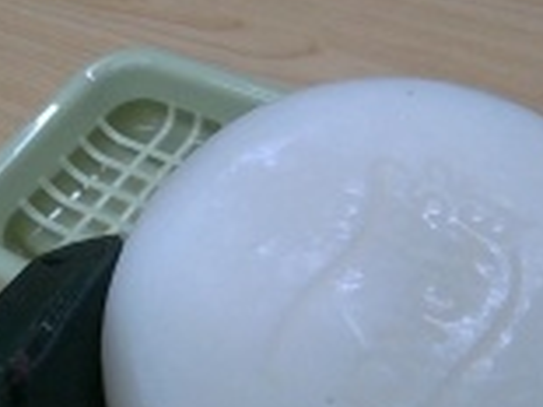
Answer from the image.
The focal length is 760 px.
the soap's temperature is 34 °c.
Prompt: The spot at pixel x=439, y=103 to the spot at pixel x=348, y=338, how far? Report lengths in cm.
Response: 3.1cm.

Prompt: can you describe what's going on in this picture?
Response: a round white bar of soap with an embossed design is close to the camera, in front of a pale green slatted dish on a wooden surface.

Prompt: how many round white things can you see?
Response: there is one round white thing.

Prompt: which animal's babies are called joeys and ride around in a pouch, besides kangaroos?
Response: koalas also have joeys that ride in a pouch.

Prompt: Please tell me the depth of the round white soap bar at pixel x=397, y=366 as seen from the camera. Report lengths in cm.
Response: 7.3cm.

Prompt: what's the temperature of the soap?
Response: the soap's temperature is 34 °c.

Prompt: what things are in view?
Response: white soap, green dish, black gripper part, wooden surface

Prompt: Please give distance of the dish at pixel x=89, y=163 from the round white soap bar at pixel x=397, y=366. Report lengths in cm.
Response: 17.4cm.

